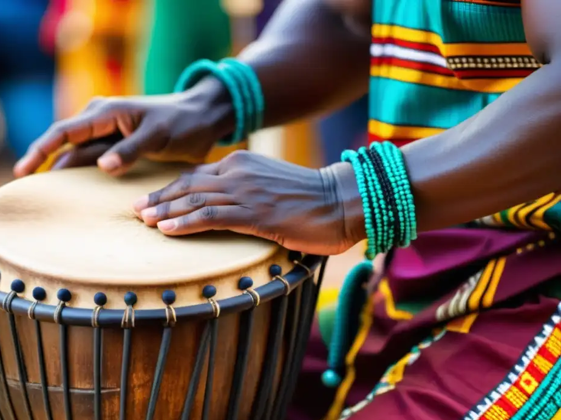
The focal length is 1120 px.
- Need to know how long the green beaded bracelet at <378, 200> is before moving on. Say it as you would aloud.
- nine centimetres
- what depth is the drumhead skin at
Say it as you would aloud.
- ninety-three centimetres
